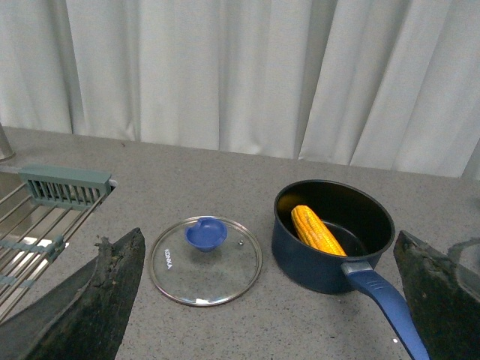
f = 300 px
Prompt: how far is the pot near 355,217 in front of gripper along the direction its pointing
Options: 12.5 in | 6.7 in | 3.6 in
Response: 12.5 in

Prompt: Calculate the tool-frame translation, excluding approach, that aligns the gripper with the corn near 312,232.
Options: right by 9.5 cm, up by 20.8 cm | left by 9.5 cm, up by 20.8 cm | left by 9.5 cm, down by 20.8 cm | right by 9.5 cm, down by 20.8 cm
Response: right by 9.5 cm, down by 20.8 cm

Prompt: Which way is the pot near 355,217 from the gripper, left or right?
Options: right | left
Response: right

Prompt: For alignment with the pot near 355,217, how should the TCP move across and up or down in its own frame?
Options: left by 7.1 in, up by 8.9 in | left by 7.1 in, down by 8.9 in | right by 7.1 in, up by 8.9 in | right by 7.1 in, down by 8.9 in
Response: right by 7.1 in, down by 8.9 in

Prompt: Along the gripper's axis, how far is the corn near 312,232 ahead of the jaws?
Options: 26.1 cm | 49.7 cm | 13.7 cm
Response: 26.1 cm

